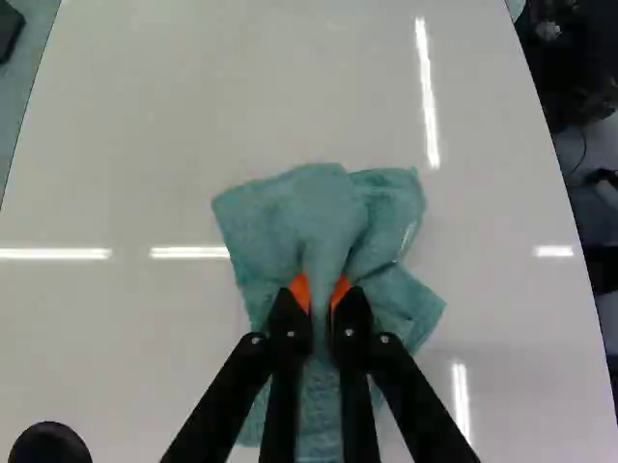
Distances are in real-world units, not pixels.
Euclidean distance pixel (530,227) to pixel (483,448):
20 centimetres
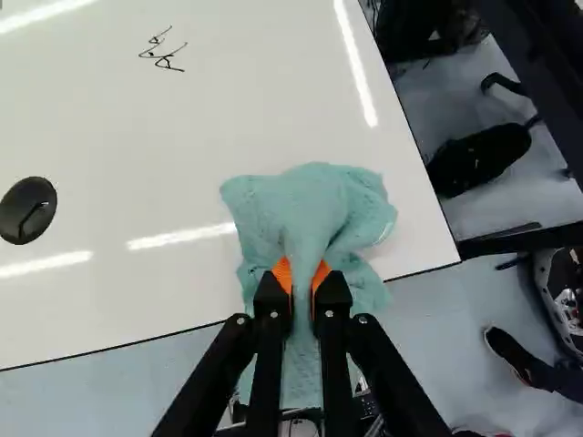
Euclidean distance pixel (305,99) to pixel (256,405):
32 centimetres
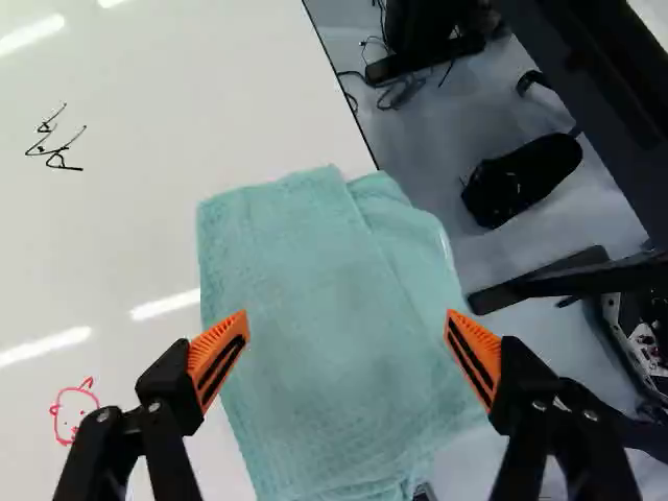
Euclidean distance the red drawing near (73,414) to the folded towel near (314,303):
23 centimetres
